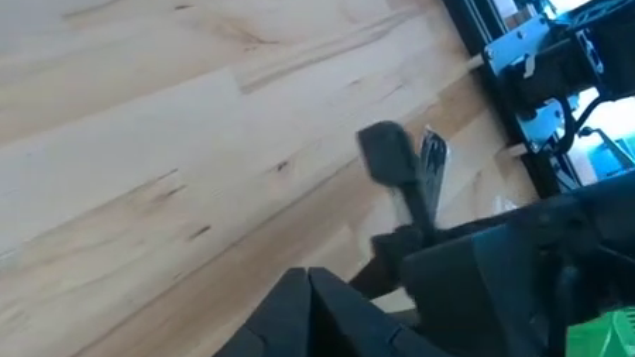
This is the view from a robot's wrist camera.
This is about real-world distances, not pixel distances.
measured distance the spot at x=209, y=301 to the spot at x=591, y=59: 0.435 m
measured distance the spot at x=201, y=50 to the spot at x=469, y=124: 0.303 m
measured distance the spot at x=371, y=155 to the spot at x=153, y=335: 0.143 m
the spot at x=371, y=155 z-depth: 0.242 m
depth of the spot at x=591, y=59: 0.473 m
the spot at x=278, y=69 z-depth: 0.328 m
the spot at x=153, y=335 distance to camera: 0.214 m
camera range to the spot at x=469, y=124: 0.486 m
